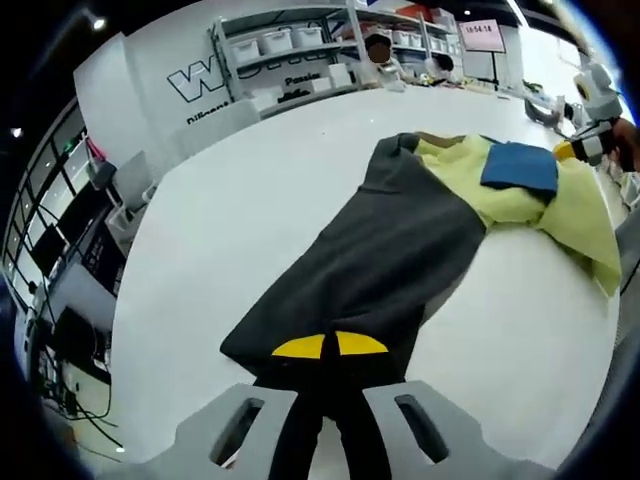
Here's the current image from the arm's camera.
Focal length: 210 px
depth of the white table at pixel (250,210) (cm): 25.8
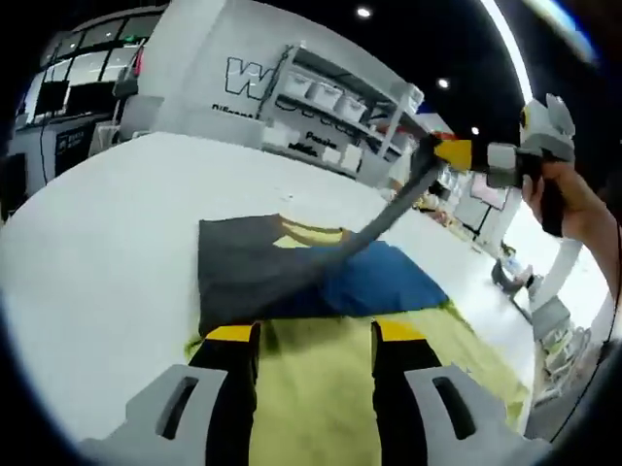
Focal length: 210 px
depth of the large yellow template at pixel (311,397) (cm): 9.4
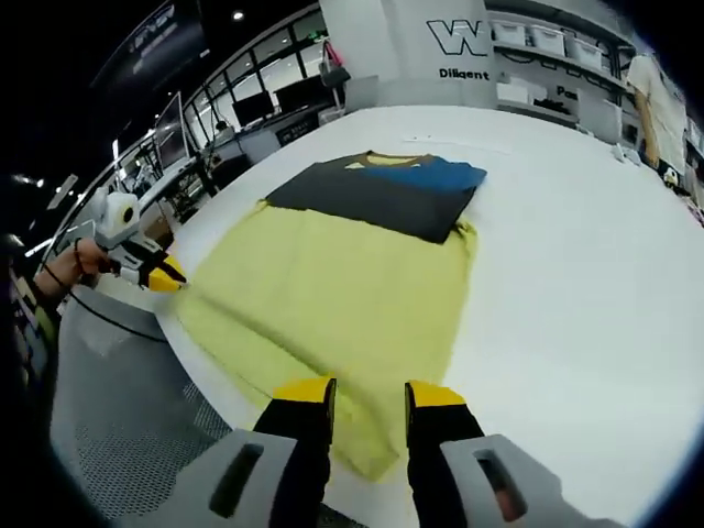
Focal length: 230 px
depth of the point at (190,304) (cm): 24.2
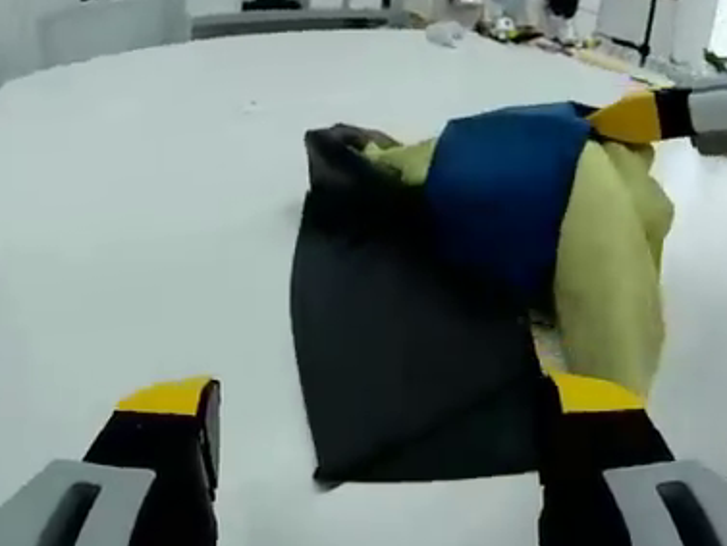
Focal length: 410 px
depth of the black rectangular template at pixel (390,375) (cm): 19.2
